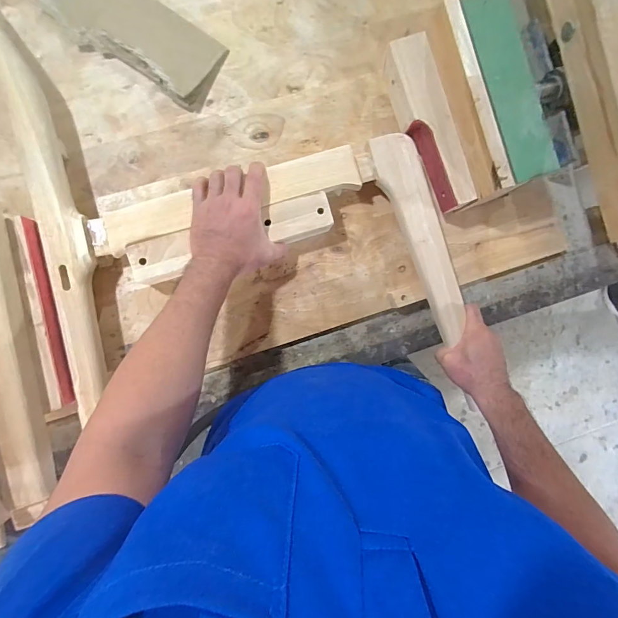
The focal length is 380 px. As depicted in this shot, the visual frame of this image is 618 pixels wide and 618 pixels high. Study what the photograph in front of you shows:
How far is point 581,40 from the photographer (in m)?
0.509

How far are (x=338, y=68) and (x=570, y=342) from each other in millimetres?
1368

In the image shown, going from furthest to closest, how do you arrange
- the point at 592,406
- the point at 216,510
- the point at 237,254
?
1. the point at 592,406
2. the point at 237,254
3. the point at 216,510

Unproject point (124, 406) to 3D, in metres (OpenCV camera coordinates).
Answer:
(-0.162, 0.085, 0.337)

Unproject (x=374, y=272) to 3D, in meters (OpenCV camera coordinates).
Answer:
(0.103, -0.057, 0.603)

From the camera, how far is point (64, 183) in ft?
1.689

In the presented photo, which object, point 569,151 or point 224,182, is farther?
point 569,151

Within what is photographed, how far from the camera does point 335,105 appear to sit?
60.0 centimetres

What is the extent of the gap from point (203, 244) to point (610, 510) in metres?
1.796

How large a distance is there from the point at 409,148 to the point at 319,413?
1.365 feet

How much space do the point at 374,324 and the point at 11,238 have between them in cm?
51.1

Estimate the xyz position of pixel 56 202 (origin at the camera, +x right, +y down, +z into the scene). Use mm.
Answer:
(-326, -138, 504)

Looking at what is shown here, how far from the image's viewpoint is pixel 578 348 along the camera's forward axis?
4.742ft

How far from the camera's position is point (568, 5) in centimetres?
50.7

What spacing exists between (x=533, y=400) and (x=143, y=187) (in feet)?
4.817

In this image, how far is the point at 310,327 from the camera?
601mm

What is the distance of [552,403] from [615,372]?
11.59 inches

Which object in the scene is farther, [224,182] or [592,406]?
[592,406]

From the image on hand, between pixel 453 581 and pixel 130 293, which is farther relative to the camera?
pixel 130 293

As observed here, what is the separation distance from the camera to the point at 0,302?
45.9 cm

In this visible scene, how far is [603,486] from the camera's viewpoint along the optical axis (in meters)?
1.412

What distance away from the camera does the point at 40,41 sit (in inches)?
21.91

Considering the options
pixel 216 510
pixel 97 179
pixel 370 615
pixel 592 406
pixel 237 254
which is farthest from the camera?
pixel 592 406
